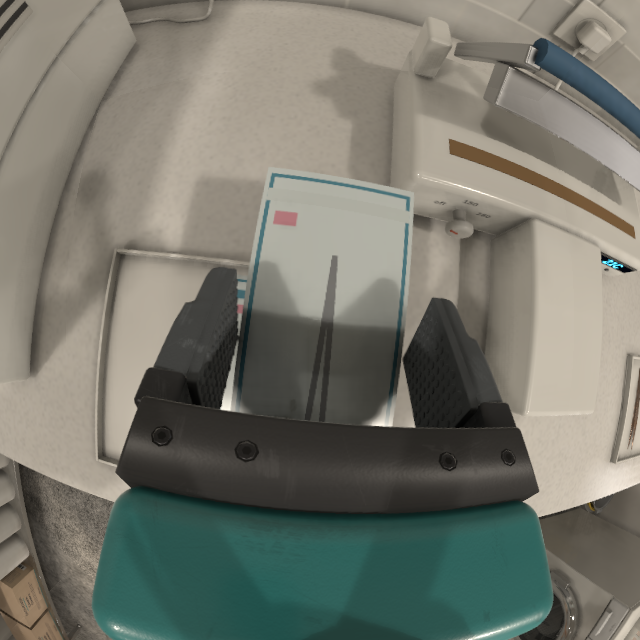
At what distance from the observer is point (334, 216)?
147mm

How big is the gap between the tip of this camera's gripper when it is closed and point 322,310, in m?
0.010

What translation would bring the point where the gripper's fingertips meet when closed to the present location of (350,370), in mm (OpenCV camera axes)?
(9, 23, 9)

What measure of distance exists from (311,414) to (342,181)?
0.111 m

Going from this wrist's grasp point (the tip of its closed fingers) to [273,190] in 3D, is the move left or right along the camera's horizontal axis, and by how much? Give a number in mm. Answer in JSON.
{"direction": "left", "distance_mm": 26}

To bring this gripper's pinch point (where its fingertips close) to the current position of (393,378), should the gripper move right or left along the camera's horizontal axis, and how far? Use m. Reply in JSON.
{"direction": "right", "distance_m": 0.030}

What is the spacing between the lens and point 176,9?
268 millimetres

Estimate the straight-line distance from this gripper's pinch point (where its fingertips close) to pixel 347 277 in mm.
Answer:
23

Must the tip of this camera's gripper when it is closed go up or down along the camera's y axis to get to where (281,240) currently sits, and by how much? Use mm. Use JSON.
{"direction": "up", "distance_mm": 36}

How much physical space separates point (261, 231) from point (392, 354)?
8.3cm

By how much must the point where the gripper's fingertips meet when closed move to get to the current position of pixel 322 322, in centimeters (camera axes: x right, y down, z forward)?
(-0.3, 0.2, 0.8)

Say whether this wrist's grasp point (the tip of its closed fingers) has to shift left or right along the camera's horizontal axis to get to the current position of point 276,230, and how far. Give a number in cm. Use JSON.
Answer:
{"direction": "left", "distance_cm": 2.4}

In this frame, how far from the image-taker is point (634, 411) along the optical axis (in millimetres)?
295

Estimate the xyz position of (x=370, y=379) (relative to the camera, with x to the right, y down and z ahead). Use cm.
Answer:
(2.3, 2.7, 14.3)

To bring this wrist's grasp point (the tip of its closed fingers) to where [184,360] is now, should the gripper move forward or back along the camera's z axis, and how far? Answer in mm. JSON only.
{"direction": "back", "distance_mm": 52}

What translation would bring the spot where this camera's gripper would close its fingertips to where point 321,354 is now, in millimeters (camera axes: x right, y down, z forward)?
(-3, 15, 7)

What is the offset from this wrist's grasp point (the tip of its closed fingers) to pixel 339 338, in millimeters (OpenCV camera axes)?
(5, 9, 9)

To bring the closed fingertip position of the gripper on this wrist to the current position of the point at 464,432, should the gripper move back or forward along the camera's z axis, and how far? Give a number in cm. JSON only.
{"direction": "back", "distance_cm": 6.2}

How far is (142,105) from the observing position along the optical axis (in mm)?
257

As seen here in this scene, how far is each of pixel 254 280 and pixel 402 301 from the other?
2.71 inches
